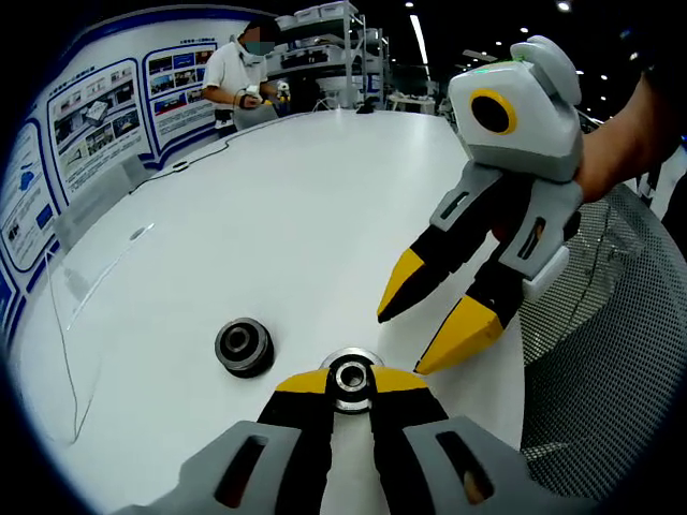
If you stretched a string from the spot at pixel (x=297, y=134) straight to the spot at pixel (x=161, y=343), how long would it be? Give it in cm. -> about 77.3 cm
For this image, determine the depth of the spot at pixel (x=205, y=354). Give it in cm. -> about 14.9 cm
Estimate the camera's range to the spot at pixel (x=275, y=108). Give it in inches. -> about 52.3 in
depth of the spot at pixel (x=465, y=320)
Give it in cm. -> about 9.2 cm
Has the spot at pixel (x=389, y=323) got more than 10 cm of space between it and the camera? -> yep
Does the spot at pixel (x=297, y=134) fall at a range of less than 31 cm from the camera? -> nope
